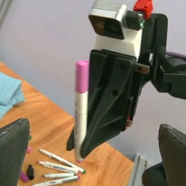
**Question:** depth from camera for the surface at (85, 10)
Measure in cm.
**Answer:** Maybe 76.9 cm.

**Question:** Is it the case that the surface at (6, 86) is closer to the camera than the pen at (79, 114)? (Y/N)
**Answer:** N

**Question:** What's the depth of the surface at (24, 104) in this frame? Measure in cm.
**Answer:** 68.1 cm.

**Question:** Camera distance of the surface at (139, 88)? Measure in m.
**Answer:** About 0.291 m from the camera.

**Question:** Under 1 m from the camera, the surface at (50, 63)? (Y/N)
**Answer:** Y

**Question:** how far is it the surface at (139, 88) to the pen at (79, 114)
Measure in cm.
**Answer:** About 10.1 cm, straight-line.

